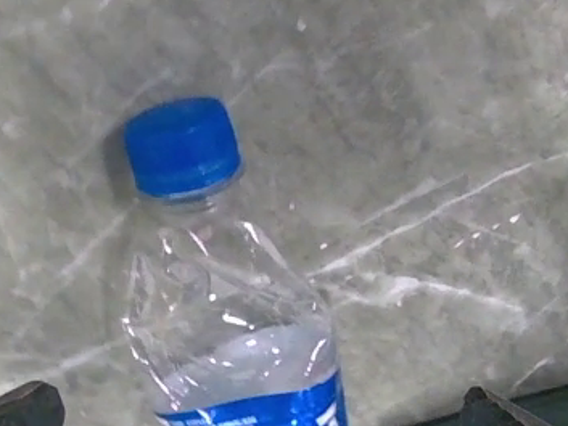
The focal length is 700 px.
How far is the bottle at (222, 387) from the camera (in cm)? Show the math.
Real size ≈ 6.5 cm
Endpoints: (152, 409), (337, 352)
Size in the image = sqrt((337 - 152)^2 + (409 - 352)^2) = 194 px
Distance from the camera = focal length * real size / size in the image = 700 * 6.5 / 194 = 23.5 cm
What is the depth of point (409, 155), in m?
0.255
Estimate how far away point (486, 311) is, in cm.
32.3
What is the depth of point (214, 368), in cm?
22.9
